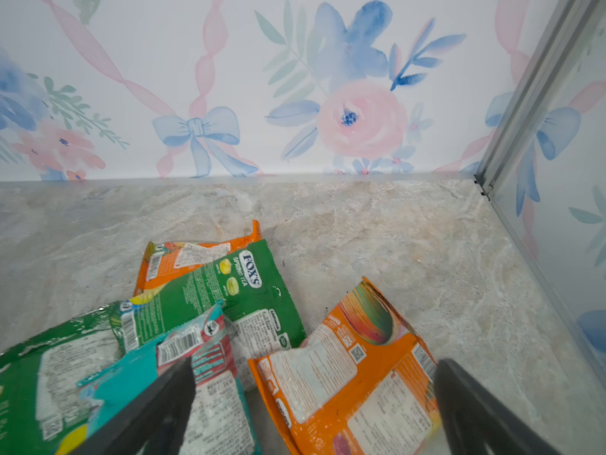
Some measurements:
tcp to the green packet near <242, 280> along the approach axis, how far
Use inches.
The green packet near <242, 280> is 6.2 in ahead.
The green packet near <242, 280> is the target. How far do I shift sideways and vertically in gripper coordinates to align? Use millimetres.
It's 74 mm to the left and 81 mm down in the gripper's frame.
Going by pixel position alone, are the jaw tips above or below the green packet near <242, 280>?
In the shot, the jaw tips are below the green packet near <242, 280>.
